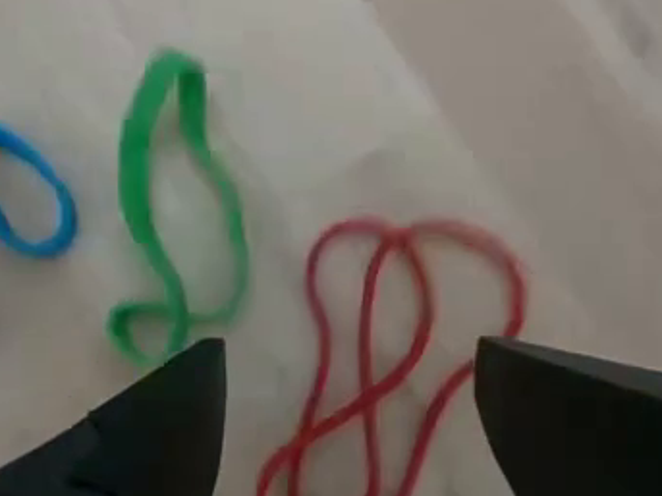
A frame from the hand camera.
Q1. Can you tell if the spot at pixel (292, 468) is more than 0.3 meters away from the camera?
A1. Nope.

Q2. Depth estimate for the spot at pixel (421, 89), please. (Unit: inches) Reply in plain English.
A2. Along the camera's viewing axis, the spot at pixel (421, 89) is 5.9 inches out.

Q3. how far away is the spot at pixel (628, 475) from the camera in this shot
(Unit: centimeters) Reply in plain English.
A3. The spot at pixel (628, 475) lies at roughly 6.9 centimeters from the camera.

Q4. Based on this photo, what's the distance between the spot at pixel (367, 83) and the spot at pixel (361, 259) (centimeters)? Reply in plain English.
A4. The spot at pixel (361, 259) lies at a distance from the spot at pixel (367, 83) of about 4.1 centimeters.

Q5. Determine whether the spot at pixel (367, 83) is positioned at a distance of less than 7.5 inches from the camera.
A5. Yep.

